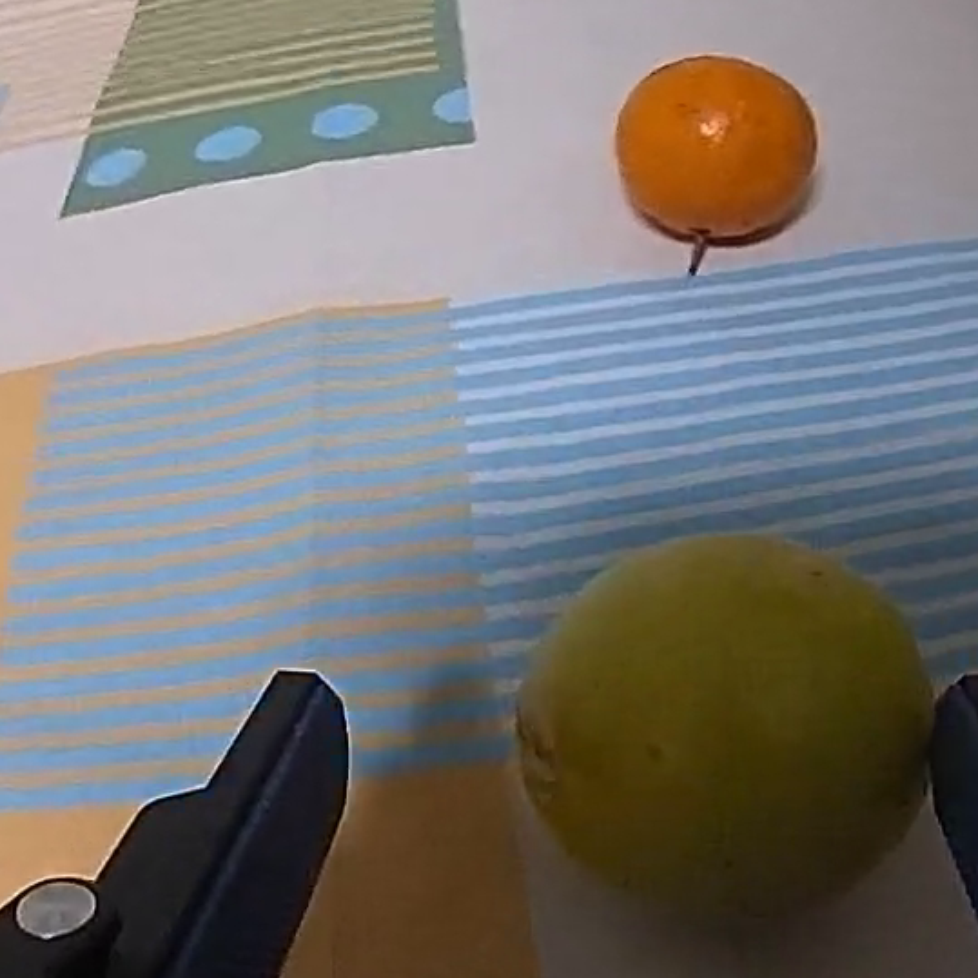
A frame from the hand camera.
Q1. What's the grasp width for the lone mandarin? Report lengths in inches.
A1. roughly 1.6 inches

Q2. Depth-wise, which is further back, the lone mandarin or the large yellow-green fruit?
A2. the lone mandarin

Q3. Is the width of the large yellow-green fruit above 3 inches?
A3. no

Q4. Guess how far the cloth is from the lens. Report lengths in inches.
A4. roughly 7.5 inches

